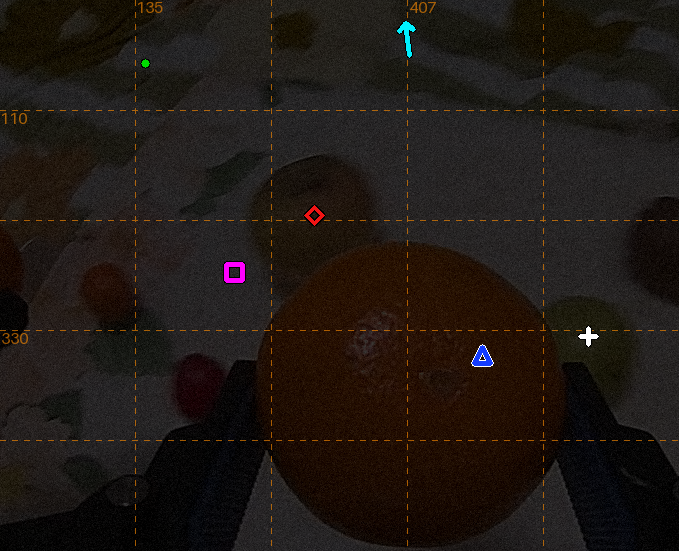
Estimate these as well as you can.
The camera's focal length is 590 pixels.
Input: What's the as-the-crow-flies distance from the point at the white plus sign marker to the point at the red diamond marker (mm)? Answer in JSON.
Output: {"result_mm": 144}
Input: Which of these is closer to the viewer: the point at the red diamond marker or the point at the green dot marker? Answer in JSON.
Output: {"result": "point at the red diamond marker"}
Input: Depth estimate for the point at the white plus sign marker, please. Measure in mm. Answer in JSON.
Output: {"result_mm": 246}
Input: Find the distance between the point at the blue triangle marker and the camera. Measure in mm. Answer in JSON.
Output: {"result_mm": 93}
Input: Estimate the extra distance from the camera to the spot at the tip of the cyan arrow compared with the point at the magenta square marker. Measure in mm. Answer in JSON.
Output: {"result_mm": 393}
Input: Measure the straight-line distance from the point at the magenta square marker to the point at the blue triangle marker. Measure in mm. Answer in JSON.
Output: {"result_mm": 277}
